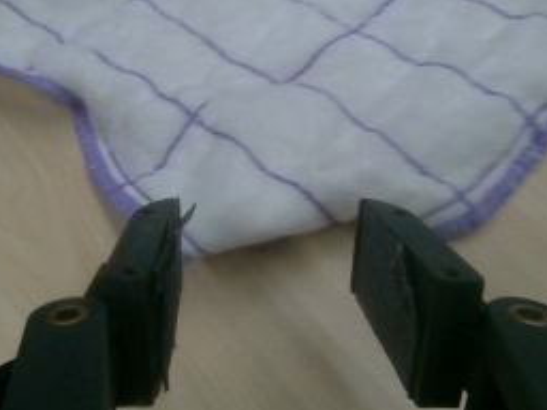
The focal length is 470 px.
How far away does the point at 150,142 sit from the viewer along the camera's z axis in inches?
6.82

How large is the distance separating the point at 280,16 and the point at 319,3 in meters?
0.019

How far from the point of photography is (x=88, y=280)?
0.500 feet

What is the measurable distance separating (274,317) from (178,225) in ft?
0.206

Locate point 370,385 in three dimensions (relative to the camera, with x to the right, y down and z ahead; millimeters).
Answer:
(28, 52, 137)

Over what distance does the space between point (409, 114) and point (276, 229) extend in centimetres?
7.2

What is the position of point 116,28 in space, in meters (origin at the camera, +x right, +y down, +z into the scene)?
(-0.072, -0.081, 0.206)

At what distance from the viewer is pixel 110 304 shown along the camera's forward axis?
0.068 metres

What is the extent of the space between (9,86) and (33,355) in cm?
17.9

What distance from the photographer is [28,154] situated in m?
0.177

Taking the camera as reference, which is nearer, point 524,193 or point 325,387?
point 325,387

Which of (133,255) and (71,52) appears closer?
(133,255)

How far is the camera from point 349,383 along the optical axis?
0.451ft

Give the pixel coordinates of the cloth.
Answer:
(308,65)

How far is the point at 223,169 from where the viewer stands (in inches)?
6.39

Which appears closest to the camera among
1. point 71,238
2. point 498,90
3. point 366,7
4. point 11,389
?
point 11,389

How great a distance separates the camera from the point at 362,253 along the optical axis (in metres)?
0.099

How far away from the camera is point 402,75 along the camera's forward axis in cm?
19.1
